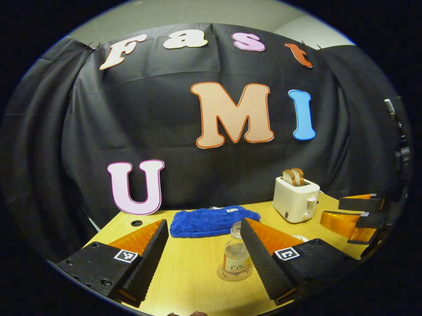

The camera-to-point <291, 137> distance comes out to 61.8 centimeters.
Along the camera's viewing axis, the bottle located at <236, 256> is 21.2 centimeters out.
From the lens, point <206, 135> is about 57.3 centimeters away.
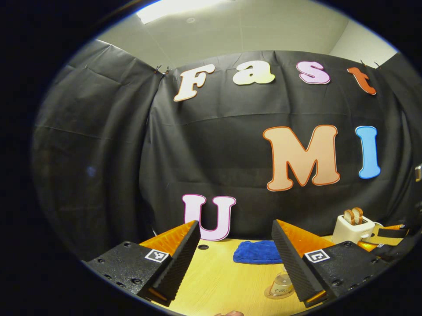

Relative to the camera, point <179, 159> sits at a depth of 76.3 centimeters.
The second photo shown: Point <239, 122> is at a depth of 63.5 centimeters.
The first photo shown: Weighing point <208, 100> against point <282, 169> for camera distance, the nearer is point <208, 100>.
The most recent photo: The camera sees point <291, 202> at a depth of 52.7 centimeters.
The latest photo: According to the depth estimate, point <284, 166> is 53.8 centimeters from the camera.
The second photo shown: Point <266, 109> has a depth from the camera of 59.2 centimeters.
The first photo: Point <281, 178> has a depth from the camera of 59.0 centimeters.
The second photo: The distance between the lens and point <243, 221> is 61.2 centimeters.
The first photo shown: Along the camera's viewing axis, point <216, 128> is 57.1 centimeters out.
